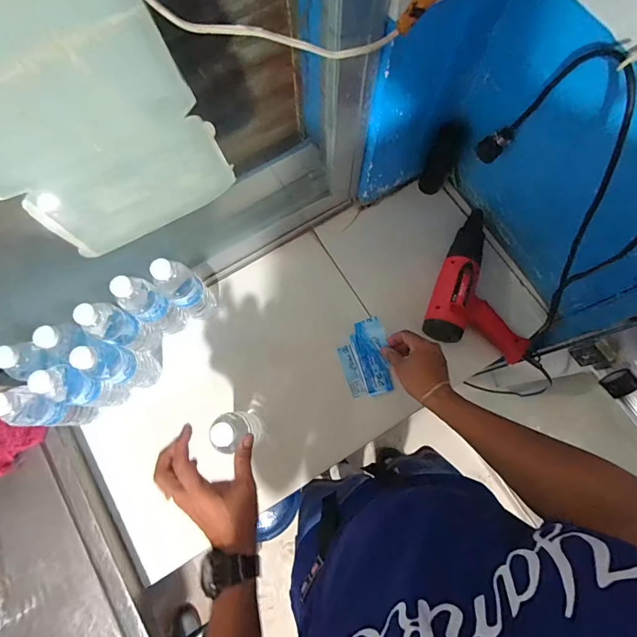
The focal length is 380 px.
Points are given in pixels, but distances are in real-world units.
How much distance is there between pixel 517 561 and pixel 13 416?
25.02 inches

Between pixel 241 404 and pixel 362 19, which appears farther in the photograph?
pixel 241 404

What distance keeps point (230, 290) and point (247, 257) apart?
75 millimetres

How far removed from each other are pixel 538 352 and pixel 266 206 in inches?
23.35

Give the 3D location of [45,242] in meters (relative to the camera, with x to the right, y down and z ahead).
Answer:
(-0.426, -0.118, 0.600)

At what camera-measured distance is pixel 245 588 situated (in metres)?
0.437

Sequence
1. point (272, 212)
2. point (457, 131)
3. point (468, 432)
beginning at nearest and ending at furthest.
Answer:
point (468, 432), point (457, 131), point (272, 212)

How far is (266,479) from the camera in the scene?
66.0 centimetres

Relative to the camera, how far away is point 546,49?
1.631 ft

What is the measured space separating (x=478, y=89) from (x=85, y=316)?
27.22 inches

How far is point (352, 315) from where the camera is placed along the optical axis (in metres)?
0.758

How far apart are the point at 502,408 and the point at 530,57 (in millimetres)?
732

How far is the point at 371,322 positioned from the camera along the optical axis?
2.255ft

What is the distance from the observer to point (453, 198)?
0.805 m

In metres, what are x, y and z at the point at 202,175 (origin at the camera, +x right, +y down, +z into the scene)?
(-0.158, -0.196, 0.524)

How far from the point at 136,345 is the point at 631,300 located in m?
0.786

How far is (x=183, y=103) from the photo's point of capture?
41.5 cm

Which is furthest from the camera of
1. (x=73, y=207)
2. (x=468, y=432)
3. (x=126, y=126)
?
(x=468, y=432)

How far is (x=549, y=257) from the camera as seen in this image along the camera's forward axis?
69.3 cm

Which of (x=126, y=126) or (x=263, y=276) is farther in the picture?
(x=263, y=276)

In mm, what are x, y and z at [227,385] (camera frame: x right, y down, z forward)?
(-170, 125, 721)

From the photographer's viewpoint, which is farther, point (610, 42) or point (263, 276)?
point (263, 276)

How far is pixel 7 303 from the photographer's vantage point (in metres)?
0.589
